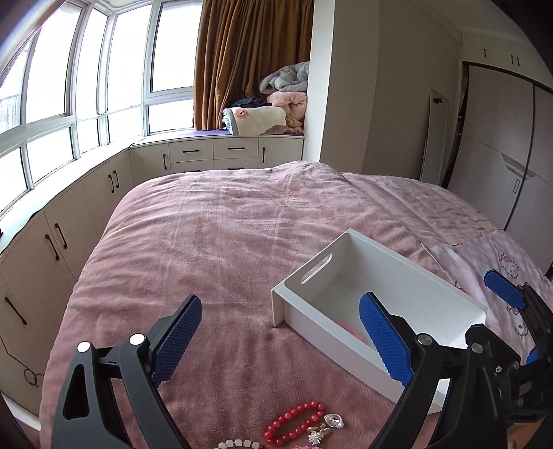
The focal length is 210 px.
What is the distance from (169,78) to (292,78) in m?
1.237

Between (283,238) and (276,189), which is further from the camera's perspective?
(276,189)

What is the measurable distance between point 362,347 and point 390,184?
0.950 metres

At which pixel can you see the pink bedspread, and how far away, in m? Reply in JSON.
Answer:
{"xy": [221, 235], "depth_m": 0.465}

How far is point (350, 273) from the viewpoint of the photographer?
38.5 cm

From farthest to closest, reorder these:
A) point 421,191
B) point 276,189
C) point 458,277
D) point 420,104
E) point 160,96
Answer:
1. point 160,96
2. point 420,104
3. point 421,191
4. point 276,189
5. point 458,277

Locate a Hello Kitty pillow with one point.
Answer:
(479, 257)

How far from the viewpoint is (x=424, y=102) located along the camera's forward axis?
4.418ft

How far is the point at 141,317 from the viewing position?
274mm

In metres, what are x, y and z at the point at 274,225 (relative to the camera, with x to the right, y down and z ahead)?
(-0.011, -0.033, 0.519)

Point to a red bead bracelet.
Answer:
(294, 423)

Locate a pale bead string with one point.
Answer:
(238, 444)

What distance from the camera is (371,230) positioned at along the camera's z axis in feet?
1.530

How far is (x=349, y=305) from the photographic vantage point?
349 mm

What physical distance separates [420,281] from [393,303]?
0.078m

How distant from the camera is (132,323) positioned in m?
0.263

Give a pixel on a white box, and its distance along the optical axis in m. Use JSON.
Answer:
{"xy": [349, 349], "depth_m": 0.196}

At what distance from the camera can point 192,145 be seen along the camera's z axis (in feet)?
4.675

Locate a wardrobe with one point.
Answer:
[501,138]

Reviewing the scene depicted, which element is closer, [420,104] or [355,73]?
[355,73]

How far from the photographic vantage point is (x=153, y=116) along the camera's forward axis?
1655mm

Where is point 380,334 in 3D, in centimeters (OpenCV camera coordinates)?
(4.9, 4.6, 8.6)

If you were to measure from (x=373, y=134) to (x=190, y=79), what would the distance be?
1803mm
